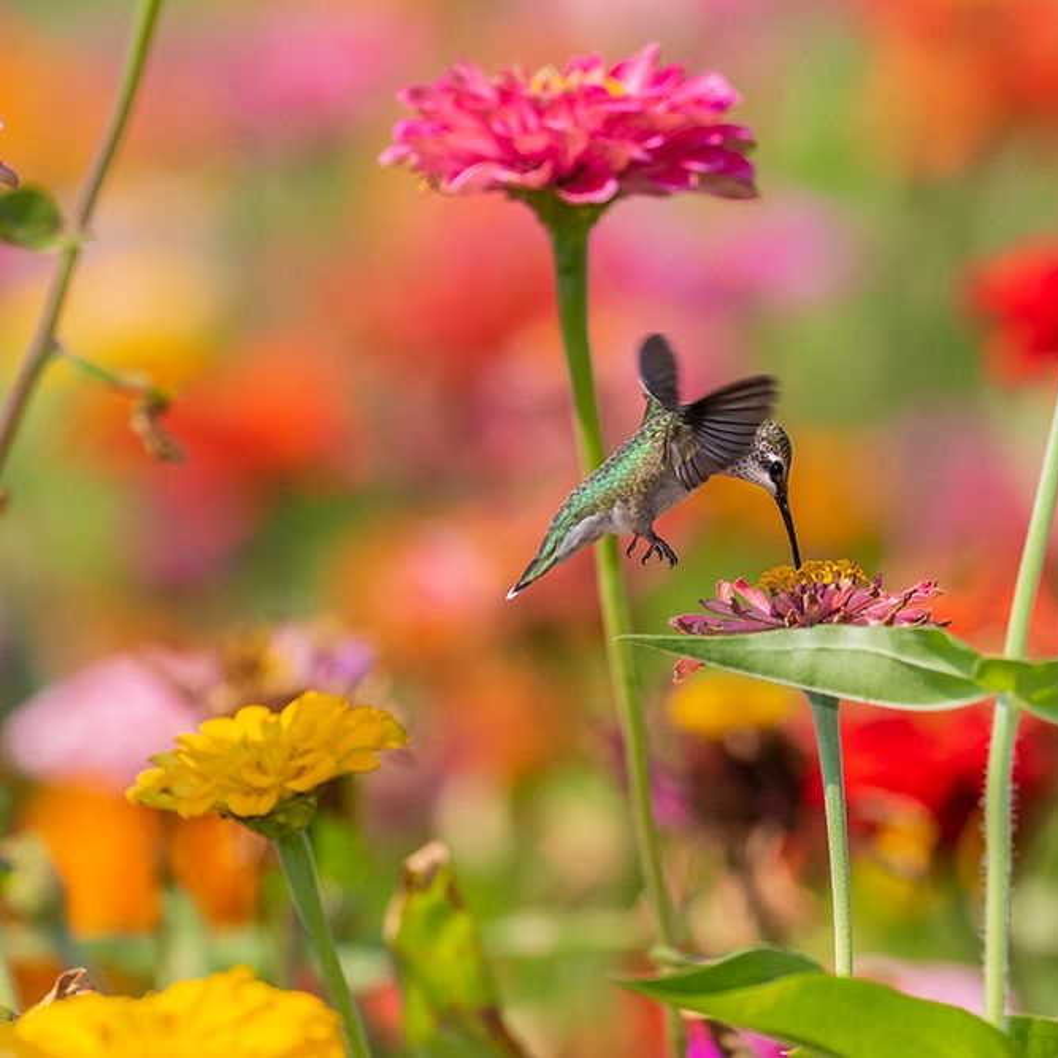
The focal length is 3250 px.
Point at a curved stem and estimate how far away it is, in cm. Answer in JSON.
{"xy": [1022, 614], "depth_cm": 63.7}
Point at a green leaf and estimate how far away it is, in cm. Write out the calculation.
Position in the image: (846, 663)
Edge pixels: (624, 638), (973, 676)
Apparent size = sqrt((973 - 624)^2 + (676 - 638)^2) = 351 px
True size ≈ 6.8 cm
Distance = focal length * true size / apparent size = 3250 * 6.8 / 351 = 63.0 cm
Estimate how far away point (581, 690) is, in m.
1.264
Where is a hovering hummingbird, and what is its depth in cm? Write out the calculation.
Position in the image: (671, 462)
Edge pixels: (506, 595), (776, 395)
Apparent size = sqrt((776 - 506)^2 + (595 - 395)^2) = 336 px
True size ≈ 7.0 cm
Distance = focal length * true size / apparent size = 3250 * 7.0 / 336 = 67.7 cm
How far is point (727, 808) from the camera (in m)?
0.927
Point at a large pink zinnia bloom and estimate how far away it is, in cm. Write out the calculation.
Position in the image: (578, 130)
Edge pixels: (394, 130), (749, 134)
Apparent size = sqrt((749 - 394)^2 + (134 - 130)^2) = 355 px
True size ≈ 8.0 cm
Distance = focal length * true size / apparent size = 3250 * 8.0 / 355 = 73.2 cm
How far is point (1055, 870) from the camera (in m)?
1.003
